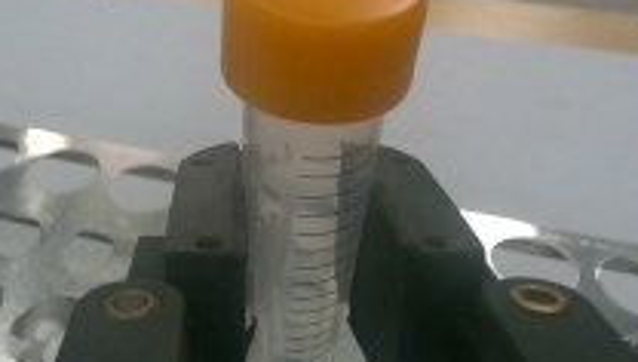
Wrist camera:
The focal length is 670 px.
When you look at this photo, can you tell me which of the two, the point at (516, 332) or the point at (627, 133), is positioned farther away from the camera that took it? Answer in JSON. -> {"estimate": "point at (627, 133)"}
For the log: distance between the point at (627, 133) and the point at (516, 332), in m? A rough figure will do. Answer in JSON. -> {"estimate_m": 0.29}
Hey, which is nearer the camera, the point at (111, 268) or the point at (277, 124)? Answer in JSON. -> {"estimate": "point at (277, 124)"}
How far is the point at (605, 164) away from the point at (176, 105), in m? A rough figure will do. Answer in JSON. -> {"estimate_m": 0.20}
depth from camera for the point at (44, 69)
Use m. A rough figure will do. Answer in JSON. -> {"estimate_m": 0.34}
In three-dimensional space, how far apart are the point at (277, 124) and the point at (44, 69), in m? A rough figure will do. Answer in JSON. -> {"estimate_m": 0.31}
